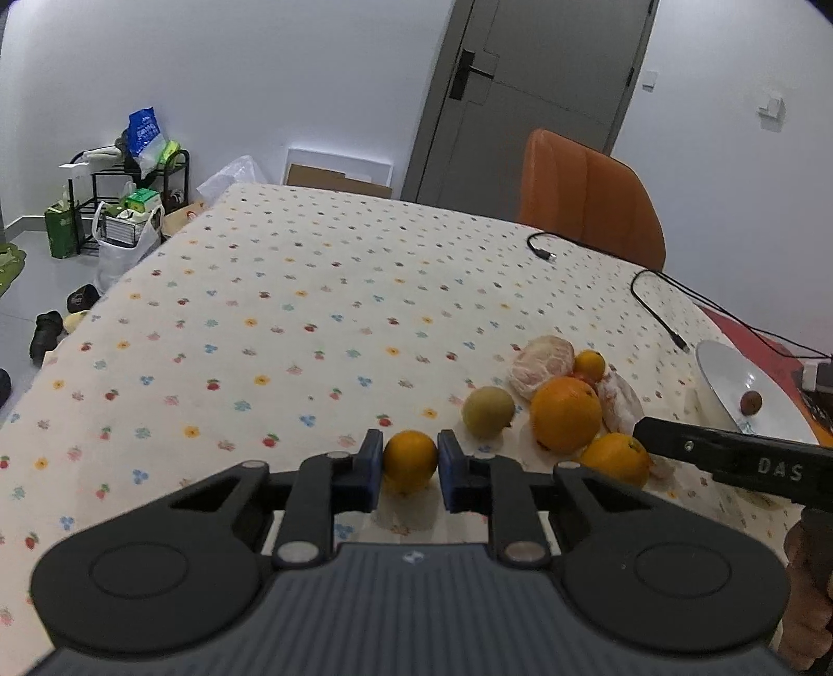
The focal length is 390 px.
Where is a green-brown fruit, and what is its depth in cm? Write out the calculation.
Position in the image: (490, 407)
Edge pixels: (467, 428), (508, 394)
Size in pixels = sqrt((508 - 467)**2 + (428 - 394)**2) = 53 px
True size ~ 2.7 cm
Depth = focal length * true size / size in pixels = 390 * 2.7 / 53 = 19.9 cm
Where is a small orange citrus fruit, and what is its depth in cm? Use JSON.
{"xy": [565, 409], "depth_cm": 18.5}
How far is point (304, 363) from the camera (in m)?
0.206
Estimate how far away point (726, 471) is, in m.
0.113
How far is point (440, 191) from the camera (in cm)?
159.3
